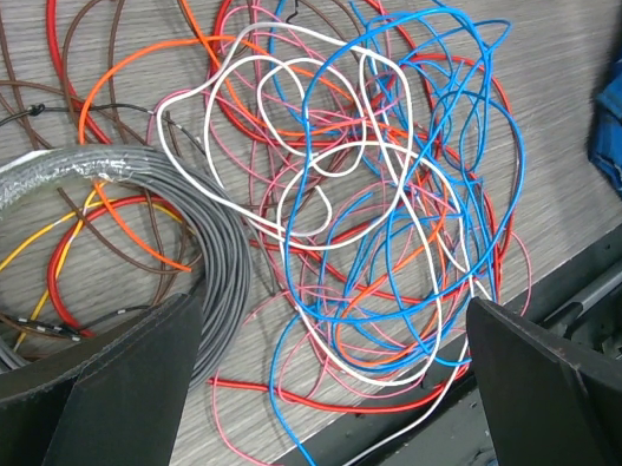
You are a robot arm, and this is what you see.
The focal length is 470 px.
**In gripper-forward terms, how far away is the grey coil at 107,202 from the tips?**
roughly 6.3 cm

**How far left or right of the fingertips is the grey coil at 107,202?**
left: 9.8 cm

